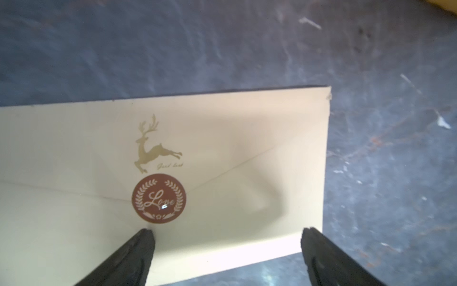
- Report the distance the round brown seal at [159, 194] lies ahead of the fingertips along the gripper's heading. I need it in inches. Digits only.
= 0.4
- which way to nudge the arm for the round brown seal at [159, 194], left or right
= left
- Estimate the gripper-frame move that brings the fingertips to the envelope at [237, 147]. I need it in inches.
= right: 0.2 / up: 1.6 / forward: 0.9
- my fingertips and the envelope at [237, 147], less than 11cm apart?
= Yes.
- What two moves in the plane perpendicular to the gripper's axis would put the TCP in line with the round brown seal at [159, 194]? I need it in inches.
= left: 1.6 / up: 0.8
